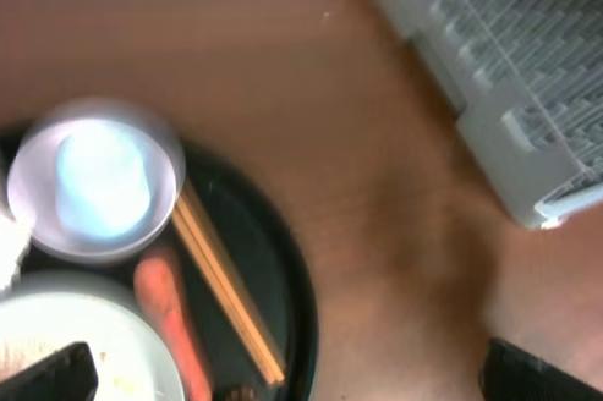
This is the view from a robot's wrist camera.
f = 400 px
the round black tray @ 256,236 distance from viewpoint: 39.0 centimetres
the round black tray @ 256,236 left-right relation to gripper: left
